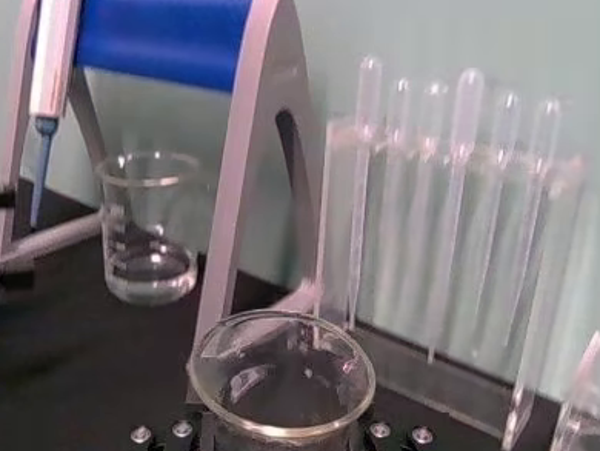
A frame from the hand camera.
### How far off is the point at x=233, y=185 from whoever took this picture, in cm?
Approximately 40.6 cm.

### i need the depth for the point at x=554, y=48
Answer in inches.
Approximately 14.9 in.

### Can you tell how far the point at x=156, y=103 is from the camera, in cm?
Approximately 61.7 cm.

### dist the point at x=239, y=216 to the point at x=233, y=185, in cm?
Approximately 2.1 cm.

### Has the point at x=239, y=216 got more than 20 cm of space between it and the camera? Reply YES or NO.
YES.

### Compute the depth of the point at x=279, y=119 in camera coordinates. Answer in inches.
Approximately 17.2 in.

